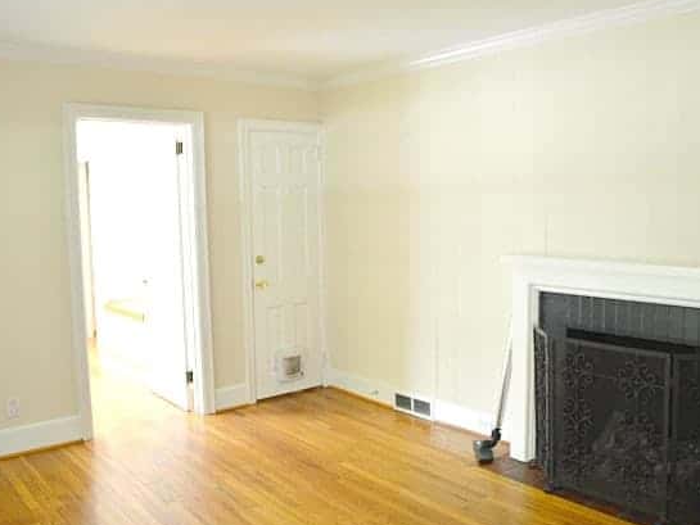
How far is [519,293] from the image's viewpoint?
3.88m

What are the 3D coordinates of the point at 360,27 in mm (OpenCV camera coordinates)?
(56, -1295, 3677)

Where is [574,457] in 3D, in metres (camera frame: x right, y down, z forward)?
(1.17, 1.02, 3.48)

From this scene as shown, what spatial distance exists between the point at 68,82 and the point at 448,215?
8.46 feet

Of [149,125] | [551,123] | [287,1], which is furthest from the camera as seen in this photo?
[149,125]

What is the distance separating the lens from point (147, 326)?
18.5 feet

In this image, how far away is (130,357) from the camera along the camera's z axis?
6173 millimetres

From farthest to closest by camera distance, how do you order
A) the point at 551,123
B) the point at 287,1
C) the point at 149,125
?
1. the point at 149,125
2. the point at 551,123
3. the point at 287,1

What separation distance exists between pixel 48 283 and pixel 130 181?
1.77m

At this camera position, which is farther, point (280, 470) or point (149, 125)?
point (149, 125)

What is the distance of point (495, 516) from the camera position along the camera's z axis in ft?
10.7

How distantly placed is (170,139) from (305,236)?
4.19 ft

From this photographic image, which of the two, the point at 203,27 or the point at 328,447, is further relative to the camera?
the point at 328,447

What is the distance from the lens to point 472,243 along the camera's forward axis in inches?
170

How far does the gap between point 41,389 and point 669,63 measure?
4.05 m

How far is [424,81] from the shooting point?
4.53m

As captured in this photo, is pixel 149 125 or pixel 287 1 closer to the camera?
pixel 287 1

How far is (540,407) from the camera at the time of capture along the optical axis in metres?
3.74

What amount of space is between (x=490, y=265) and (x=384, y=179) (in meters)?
1.13

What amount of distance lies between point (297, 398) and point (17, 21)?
10.6 feet

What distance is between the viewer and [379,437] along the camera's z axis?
439 cm

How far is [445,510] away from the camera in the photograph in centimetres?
334

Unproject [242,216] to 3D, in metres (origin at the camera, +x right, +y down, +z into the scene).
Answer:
(-0.81, -0.35, 4.99)
